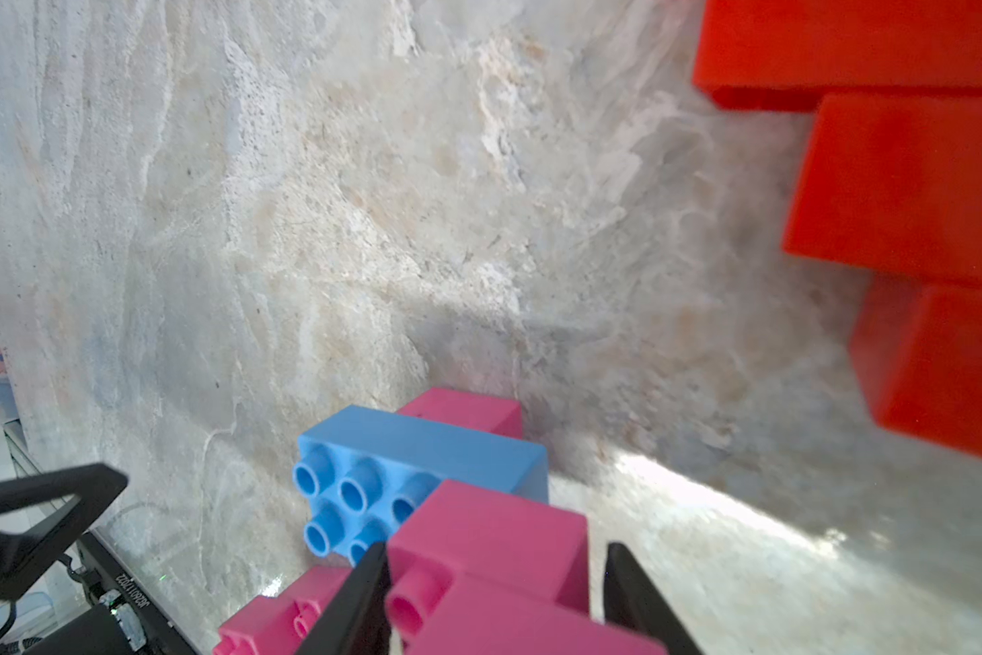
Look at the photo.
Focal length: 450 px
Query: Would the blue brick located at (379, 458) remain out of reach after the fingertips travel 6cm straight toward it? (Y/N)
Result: N
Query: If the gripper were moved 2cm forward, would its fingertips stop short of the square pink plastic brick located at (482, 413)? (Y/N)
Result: Y
